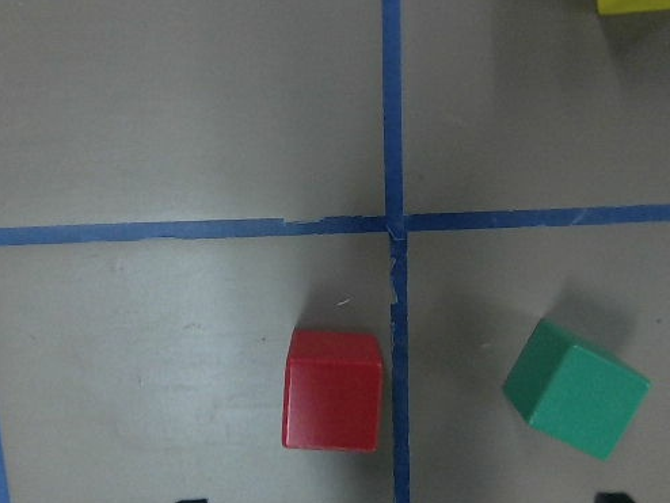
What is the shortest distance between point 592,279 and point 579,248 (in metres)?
0.020

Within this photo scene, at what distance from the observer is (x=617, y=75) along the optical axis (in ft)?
1.121

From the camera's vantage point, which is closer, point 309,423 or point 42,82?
point 309,423

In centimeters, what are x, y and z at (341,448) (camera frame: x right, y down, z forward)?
(0.3, 10.0, 31.7)

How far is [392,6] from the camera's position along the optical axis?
33.5 cm

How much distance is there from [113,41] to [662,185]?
30.8 centimetres

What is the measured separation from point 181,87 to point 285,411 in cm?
17.8

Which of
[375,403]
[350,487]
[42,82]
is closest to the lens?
[375,403]

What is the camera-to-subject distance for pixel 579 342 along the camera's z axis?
32.5 centimetres

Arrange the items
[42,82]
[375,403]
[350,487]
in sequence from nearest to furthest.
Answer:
[375,403] → [42,82] → [350,487]

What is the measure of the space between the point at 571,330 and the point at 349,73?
0.193 m

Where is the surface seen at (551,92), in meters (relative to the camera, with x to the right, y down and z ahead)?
(0.117, -0.086, 0.343)

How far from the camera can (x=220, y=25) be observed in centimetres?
33.4

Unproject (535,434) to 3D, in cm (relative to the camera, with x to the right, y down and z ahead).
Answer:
(12.1, 11.1, 37.4)

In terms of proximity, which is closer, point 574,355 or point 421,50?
point 574,355

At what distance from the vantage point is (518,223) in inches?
13.91

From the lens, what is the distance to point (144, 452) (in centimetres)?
37.1

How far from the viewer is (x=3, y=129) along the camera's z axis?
1.117ft

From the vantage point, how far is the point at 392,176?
1.143 feet

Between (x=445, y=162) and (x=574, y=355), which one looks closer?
(x=574, y=355)

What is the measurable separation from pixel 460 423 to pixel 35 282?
0.257m

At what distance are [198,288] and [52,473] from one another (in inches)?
5.72

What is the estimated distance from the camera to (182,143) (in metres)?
0.343
